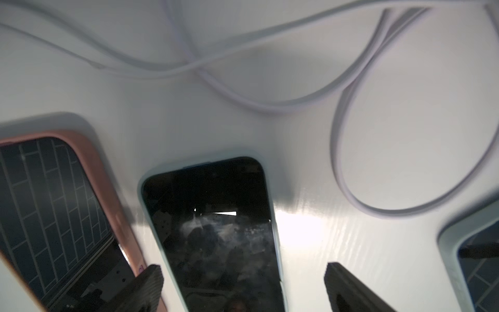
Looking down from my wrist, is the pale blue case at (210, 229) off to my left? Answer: Yes
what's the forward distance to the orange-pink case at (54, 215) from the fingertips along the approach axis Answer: 1 centimeter
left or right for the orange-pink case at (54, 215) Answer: Left
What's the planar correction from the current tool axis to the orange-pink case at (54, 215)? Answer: 4.1 inches left, 0.8 inches up
